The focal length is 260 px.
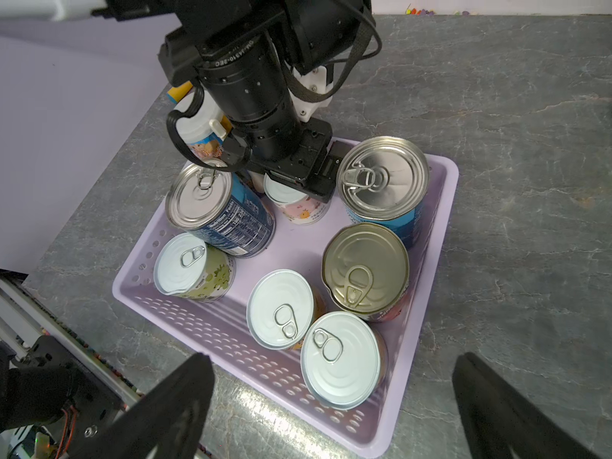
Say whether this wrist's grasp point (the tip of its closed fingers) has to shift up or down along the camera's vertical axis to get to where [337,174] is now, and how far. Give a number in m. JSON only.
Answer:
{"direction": "up", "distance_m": 0.097}

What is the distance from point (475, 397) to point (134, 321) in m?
0.450

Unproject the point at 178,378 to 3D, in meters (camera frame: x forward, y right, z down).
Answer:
(0.083, -0.038, 0.042)

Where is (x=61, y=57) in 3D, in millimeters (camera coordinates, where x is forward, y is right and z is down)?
(521, -453, -300)

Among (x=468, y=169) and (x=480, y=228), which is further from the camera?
(x=468, y=169)

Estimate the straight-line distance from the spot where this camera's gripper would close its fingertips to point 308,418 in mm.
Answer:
148

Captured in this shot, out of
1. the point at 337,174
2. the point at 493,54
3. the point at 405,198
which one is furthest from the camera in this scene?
the point at 493,54

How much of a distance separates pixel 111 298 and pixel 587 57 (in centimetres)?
77.8

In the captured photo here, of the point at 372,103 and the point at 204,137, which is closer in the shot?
the point at 204,137

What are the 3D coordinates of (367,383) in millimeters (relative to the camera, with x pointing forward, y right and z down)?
(215, 53, 120)

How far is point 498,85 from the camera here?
0.349 m

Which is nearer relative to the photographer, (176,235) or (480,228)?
(480,228)

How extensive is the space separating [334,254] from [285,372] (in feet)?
0.469

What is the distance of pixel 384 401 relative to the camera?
20.4 cm

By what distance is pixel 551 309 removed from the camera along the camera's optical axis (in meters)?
0.242

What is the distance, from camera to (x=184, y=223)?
0.290 meters

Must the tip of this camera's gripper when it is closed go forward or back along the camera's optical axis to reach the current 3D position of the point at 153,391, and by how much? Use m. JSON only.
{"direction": "back", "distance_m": 0.018}

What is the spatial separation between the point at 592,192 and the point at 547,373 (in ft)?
0.650

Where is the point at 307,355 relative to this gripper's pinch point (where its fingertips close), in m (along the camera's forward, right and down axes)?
(0.151, -0.007, 0.062)

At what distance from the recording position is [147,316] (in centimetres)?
29.8

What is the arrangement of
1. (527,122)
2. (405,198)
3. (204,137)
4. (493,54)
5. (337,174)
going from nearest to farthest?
(405,198), (337,174), (204,137), (527,122), (493,54)

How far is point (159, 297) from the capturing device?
36.4cm

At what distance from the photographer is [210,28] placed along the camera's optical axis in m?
0.156

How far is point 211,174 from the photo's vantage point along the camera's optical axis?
0.302m

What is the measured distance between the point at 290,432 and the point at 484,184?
0.355 metres

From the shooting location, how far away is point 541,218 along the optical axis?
273 mm

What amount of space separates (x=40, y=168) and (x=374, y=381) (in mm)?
700
